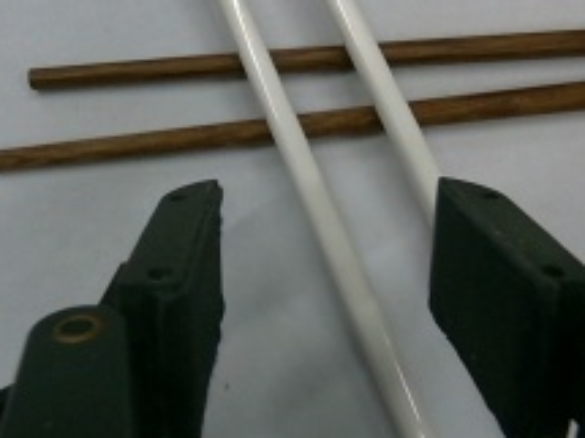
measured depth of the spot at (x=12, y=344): 4.7 in
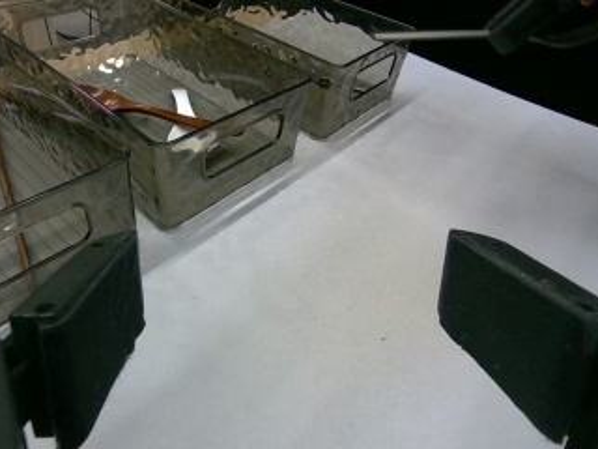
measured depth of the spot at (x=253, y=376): 8.9 in
